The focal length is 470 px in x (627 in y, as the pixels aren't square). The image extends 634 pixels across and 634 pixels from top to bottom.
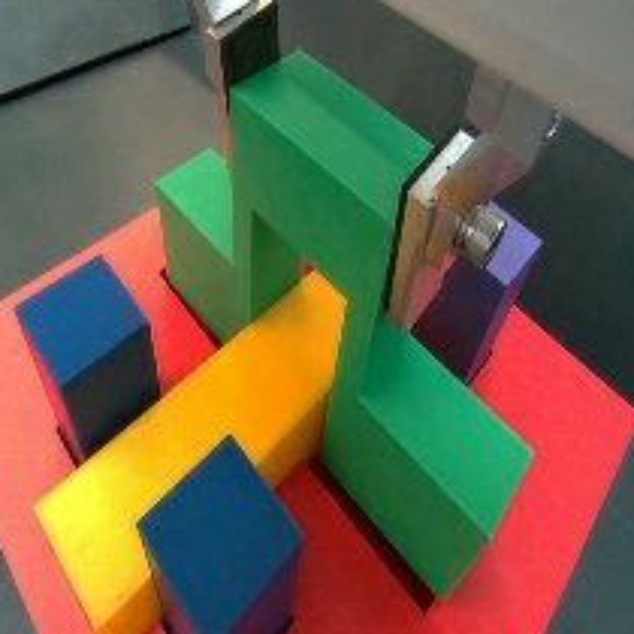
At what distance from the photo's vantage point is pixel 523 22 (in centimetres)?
6.5

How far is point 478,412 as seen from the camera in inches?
6.04

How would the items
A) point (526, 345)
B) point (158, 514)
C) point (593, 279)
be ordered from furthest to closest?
point (593, 279) → point (526, 345) → point (158, 514)

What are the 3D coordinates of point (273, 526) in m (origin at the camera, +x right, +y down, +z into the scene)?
(-0.011, 0.040, 0.118)

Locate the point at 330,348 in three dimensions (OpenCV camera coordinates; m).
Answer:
(0.005, 0.009, 0.185)

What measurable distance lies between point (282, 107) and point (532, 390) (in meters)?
0.16

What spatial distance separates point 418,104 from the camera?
0.34 m

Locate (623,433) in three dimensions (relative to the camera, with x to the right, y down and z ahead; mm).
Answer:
(139, 40, 218)

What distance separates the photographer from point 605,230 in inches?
11.03

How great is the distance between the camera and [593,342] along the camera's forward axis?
0.30 metres

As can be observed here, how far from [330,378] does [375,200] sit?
0.245 feet

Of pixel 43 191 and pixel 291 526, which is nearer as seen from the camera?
pixel 291 526

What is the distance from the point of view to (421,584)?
219 mm

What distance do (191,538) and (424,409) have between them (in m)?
0.08

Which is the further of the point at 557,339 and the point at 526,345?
the point at 557,339

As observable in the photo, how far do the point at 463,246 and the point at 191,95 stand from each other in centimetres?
36.5

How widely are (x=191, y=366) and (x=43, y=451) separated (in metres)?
0.06

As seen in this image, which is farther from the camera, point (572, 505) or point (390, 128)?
point (572, 505)

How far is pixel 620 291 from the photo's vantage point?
28.2cm

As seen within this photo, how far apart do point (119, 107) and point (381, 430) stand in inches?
13.56

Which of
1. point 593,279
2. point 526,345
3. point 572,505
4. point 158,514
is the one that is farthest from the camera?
point 593,279

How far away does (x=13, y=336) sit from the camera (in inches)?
7.91

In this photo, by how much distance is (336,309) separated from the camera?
196mm
